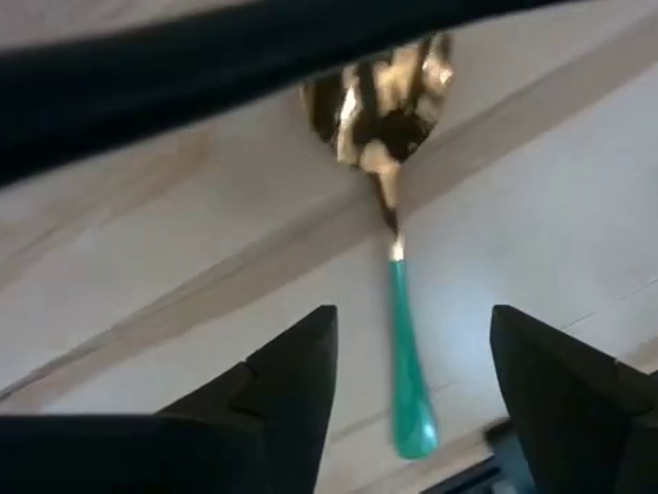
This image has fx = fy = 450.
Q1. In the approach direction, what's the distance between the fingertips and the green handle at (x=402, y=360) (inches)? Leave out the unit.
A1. 1.4

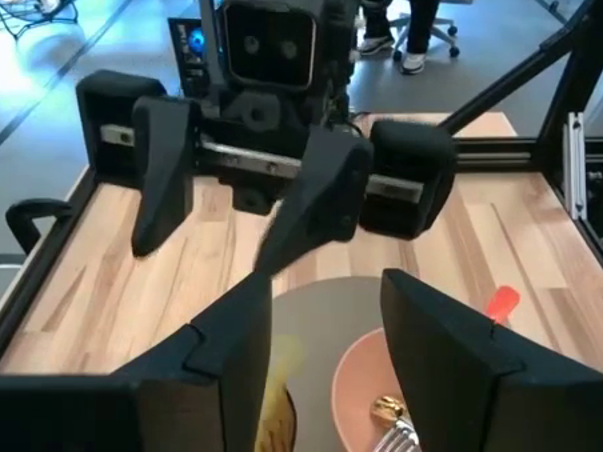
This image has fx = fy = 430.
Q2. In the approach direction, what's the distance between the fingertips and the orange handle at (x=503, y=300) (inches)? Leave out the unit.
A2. 9.4

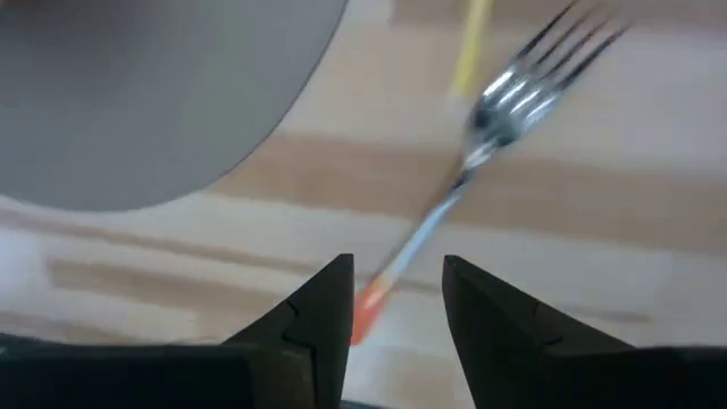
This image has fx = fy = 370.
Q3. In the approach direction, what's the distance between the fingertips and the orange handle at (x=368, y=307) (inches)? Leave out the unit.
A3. 3.3

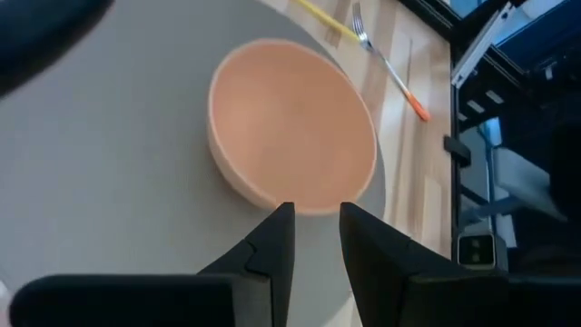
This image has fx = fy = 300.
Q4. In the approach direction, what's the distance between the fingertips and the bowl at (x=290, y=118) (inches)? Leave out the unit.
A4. 7.7

